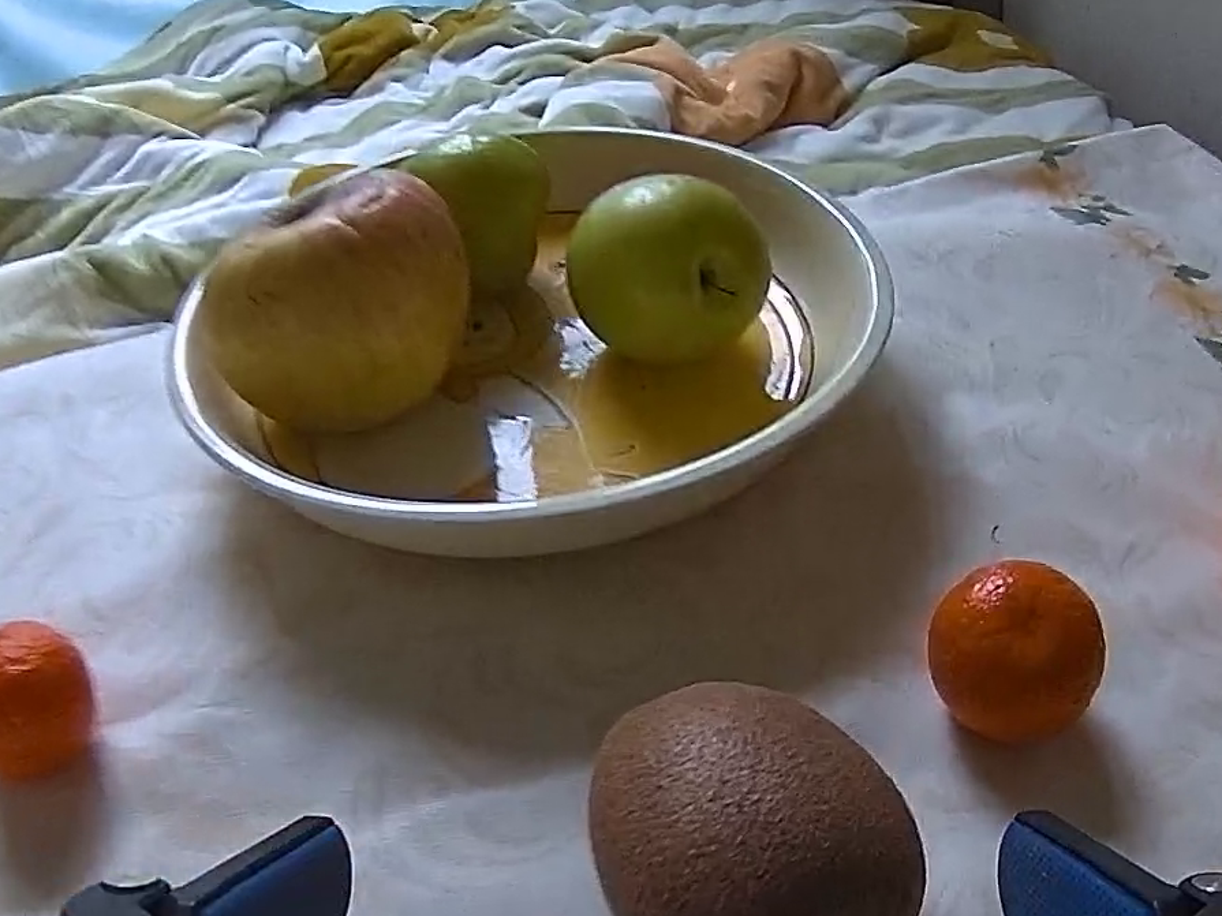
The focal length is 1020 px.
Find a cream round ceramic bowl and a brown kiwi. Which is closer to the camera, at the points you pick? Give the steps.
Cream round ceramic bowl: at (829, 265), depth: about 28.2 cm
Brown kiwi: at (761, 856), depth: about 14.9 cm
Compare the depths: 14.9 < 28.2
Closer: brown kiwi
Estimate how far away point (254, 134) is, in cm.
86.5
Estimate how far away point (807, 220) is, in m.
0.293
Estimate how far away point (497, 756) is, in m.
0.202
